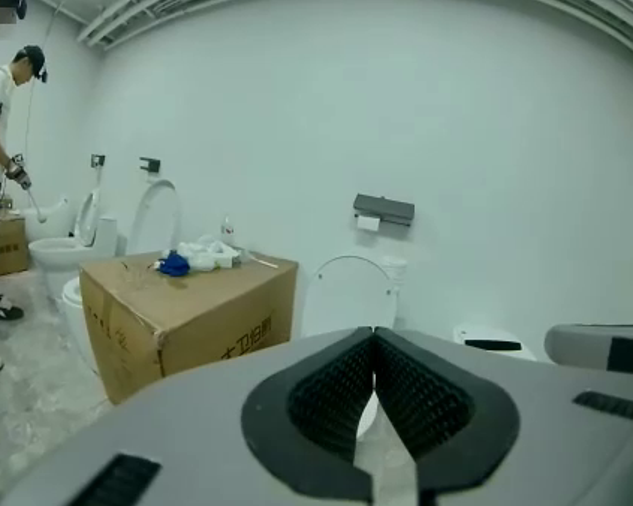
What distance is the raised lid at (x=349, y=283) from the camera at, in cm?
88.3 cm.
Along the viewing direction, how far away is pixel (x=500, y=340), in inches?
31.9 in.
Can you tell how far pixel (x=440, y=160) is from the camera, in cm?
92.0 cm.
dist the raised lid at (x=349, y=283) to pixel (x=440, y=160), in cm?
73.1 cm.
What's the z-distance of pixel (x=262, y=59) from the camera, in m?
1.163 m.
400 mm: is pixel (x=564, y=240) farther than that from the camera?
Yes.
